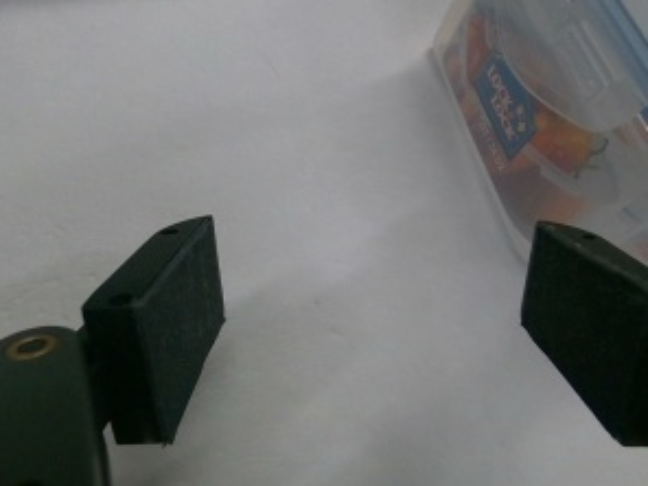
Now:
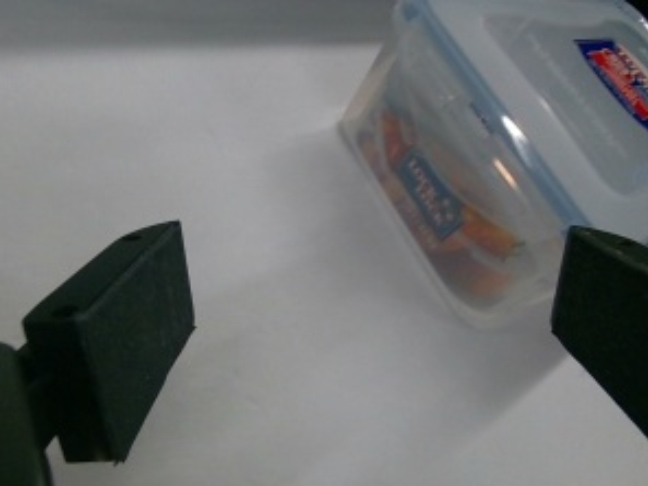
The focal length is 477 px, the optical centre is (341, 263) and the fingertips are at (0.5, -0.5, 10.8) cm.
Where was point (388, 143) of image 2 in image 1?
[471, 52]
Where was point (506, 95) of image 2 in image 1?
out of view
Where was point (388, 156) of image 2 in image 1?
[469, 68]
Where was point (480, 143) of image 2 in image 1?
[560, 13]
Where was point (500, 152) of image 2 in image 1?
[580, 17]
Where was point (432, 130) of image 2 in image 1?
[513, 19]
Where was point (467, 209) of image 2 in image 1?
[541, 111]
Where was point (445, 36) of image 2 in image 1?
out of view
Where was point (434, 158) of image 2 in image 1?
[513, 56]
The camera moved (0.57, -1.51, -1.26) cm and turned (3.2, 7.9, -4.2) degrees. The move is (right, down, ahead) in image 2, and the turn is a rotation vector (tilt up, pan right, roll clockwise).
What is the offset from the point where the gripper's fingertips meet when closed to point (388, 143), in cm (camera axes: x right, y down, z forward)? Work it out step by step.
Match in image 1: (471, 52)
Lens distortion: small
With the camera's turn undone = (471, 52) rotated by (-3.2, -7.9, 4.2) degrees = (414, 96)
Parallax in y = 96 - 143 = -47 px
Pixels from centre = 96 - 263 = -167 px
Depth = (focal length · move down - pixels from centre · move ahead) / parallax = (477 · (-1.51) - (-167) · (-1.26)) / (-47) = (-720.27 - 210.42) / (-47) = -930.69 / (-47) = 19.8 cm
Right of the camera = (x - centre x) · depth / focal length = (388 - 341) · 19.8 / 477 = 2.0 cm
Down from the camera = (y - centre y) · depth / focal length = (143 - 263) · 19.8 / 477 = -5.0 cm
Offset = (right, down, depth) - fingertips = (2.0, -5.0, 19.8) - (0.5, -0.5, 10.8) = (1.5, -4.5, 9.0) cm
Between the fingers? no
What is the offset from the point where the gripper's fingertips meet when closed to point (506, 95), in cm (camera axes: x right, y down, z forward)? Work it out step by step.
Match in image 1: out of view, so can't triangulate
Depth ≈ 15.4 cm
Right of the camera = (x - centre x) · depth / focal length = (506 - 341) · 15.4 / 477 = 5.3 cm
Down from the camera = (y - centre y) · depth / focal length = (95 - 263) · 15.4 / 477 = -5.4 cm
Offset = (right, down, depth) - fingertips = (5.3, -5.4, 15.4) - (0.5, -0.5, 10.8) = (4.8, -4.9, 4.6) cm
Between the fingers? no
